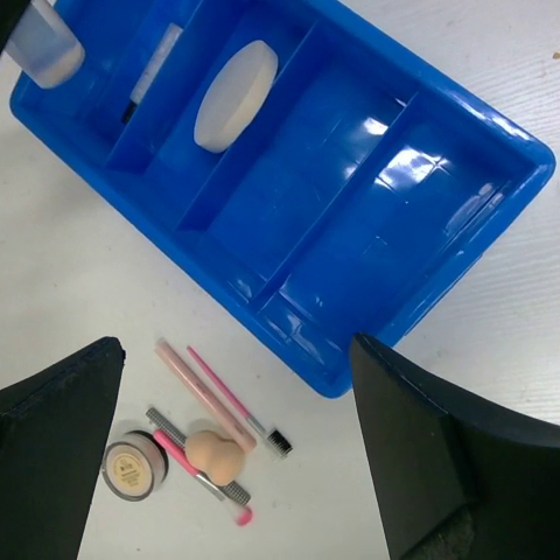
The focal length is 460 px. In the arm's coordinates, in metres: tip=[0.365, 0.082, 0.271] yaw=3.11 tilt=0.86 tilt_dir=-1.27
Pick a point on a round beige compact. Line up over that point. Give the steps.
Round beige compact: at (135, 463)
Where the gripper would land: (350, 286)
Error right in the picture ≈ -0.201 m
Error up in the picture ≈ -0.173 m
Picture right, in the arm's axes = (cos(yaw), sin(yaw)) = (cos(3.11), sin(3.11)) = (-1.000, 0.032)
Picture up, in the arm's axes = (-sin(yaw), cos(yaw)) = (-0.032, -1.000)
Move = error right × picture right + error up × picture up = -0.201 × (-1.000, 0.032) + (-0.173) × (-0.032, -1.000) = (0.207, 0.167) m
Goal = tip + move = (0.365, 0.082) + (0.207, 0.167) = (0.572, 0.249) m
Length of the move = √(0.207² + 0.167²) = 0.266 m
Lined up before moving (within 0.02 m)? 0.266 ≥ 0.02, so no
